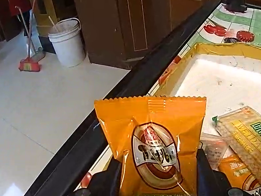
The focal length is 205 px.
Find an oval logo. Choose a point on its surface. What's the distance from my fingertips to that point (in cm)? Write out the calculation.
Where the fingertips would meet: at (157, 155), depth ≈ 13.1 cm
Oval logo: at (156, 149), depth ≈ 10.3 cm
Forward = object depth − fingertip depth = 10.3 − 13.1 = -2.8 cm
Right of the fingertips ≈ 0.0 cm
Down from the fingertips ≈ -1.1 cm
Total distance = √(forward² + right² + down²) = √((-2.8)² + 0.0² + (-1.1)²) = 3.0 cm
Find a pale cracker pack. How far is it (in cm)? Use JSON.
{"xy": [252, 140], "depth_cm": 17.0}
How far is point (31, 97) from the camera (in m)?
1.482
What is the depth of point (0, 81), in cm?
174.3
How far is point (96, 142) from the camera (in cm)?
20.5
